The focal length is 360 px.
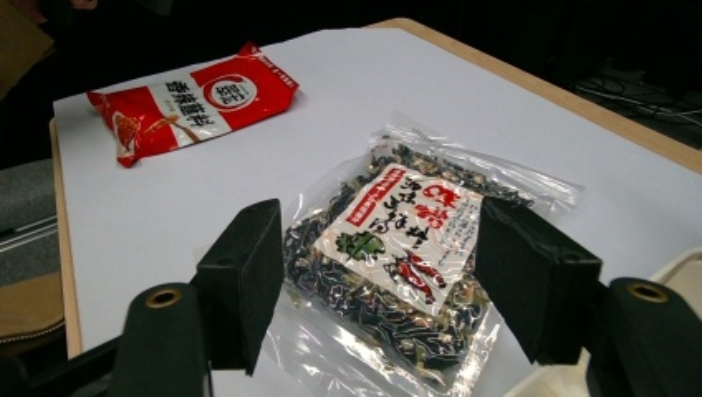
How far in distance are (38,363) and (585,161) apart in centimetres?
51.2

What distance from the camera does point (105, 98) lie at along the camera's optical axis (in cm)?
41.7

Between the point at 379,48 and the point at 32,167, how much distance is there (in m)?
1.504

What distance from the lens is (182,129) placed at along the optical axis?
1.262 ft

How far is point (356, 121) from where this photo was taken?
0.408 m

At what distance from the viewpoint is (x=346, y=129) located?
0.396 meters

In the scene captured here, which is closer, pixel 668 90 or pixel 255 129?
pixel 255 129

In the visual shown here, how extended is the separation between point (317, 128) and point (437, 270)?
22.0 cm

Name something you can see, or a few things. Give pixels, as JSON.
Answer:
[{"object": "clear packet", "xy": [389, 239]}]

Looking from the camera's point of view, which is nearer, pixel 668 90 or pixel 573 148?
pixel 573 148

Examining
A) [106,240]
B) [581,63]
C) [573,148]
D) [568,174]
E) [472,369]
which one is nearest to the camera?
[472,369]

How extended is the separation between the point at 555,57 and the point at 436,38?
115.8cm

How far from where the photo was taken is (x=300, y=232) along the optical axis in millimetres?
274

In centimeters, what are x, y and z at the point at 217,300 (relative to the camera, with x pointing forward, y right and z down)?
(6.9, -2.5, 1.9)

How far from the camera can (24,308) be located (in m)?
0.305

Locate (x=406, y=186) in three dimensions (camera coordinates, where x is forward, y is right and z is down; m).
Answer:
(0.311, 0.049, -0.012)

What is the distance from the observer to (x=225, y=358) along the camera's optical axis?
0.071 m

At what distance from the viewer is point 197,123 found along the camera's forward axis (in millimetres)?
403
